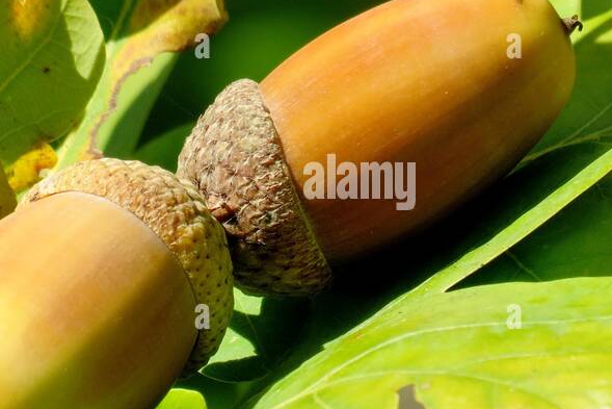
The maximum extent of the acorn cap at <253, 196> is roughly 1.7 cm.
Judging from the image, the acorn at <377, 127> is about 3.1 cm long.
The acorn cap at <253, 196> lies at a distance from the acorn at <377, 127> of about 1.1 cm.
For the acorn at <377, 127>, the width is 1.7 cm.
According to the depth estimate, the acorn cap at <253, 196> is 15.6 cm from the camera.
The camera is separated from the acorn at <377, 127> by 15.4 cm.
